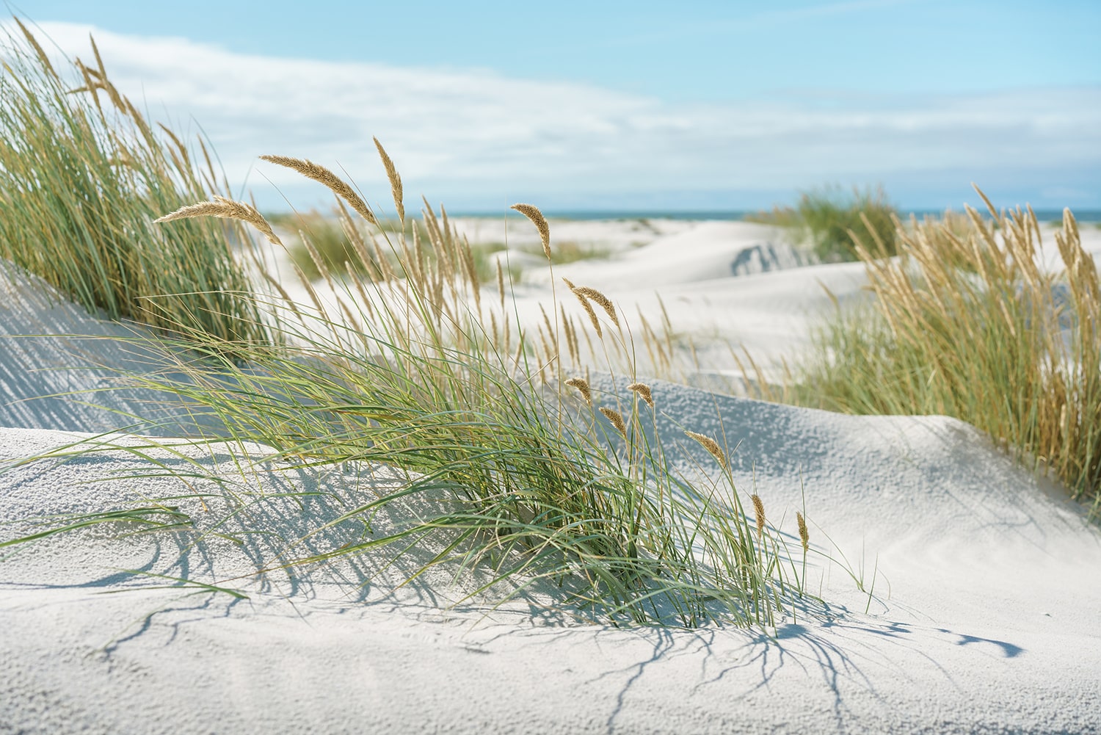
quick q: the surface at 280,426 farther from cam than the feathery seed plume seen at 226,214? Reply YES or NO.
YES
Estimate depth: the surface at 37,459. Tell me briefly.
The depth of the surface at 37,459 is 2.08 meters.
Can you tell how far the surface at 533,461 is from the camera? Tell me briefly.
From the viewpoint of this photo, the surface at 533,461 is 2.05 meters away.
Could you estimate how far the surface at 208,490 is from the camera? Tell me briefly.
The surface at 208,490 is at a depth of 2.08 meters.
